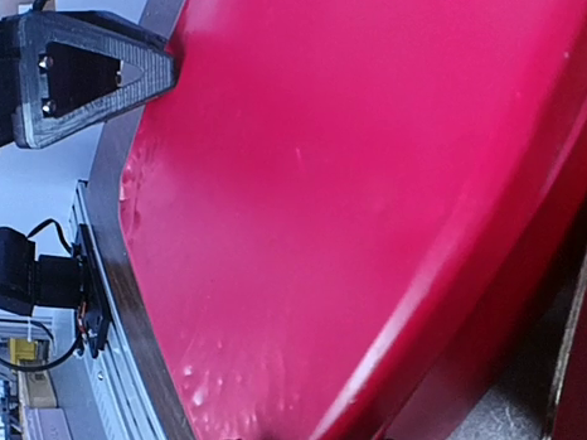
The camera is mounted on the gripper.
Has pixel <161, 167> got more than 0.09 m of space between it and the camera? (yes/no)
yes

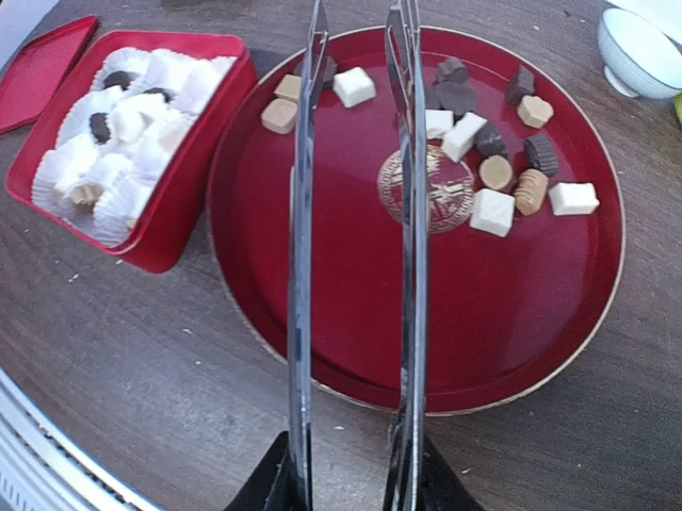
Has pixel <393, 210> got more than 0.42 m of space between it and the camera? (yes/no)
no

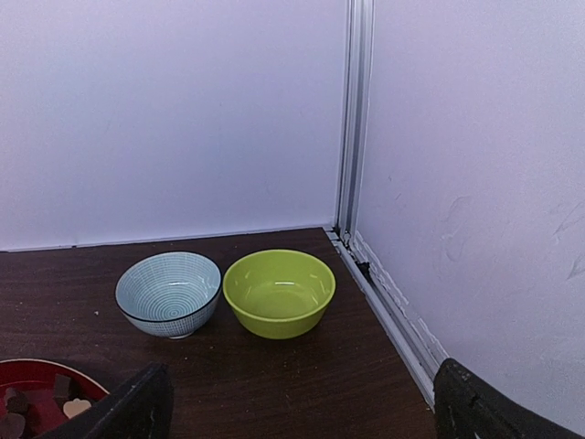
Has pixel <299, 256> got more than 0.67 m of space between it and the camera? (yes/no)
no

